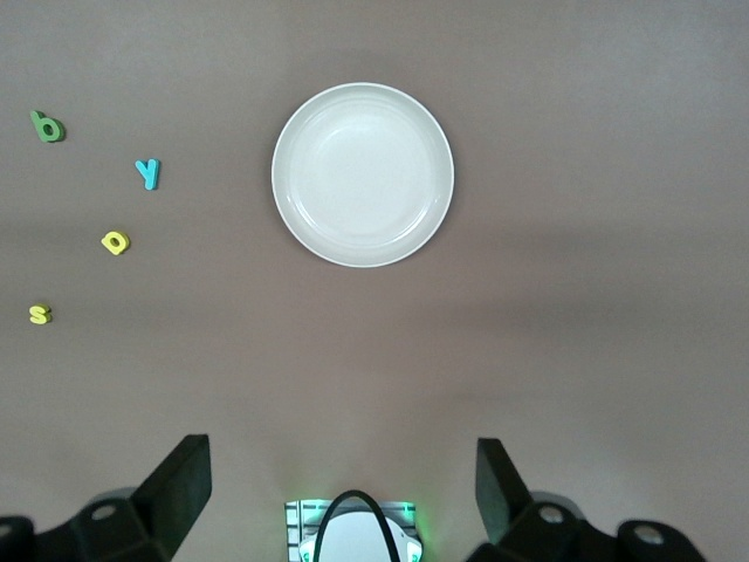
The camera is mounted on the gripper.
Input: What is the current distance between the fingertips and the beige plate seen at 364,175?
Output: 39.1 cm
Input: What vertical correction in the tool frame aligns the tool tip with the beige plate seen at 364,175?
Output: 14.0 cm up
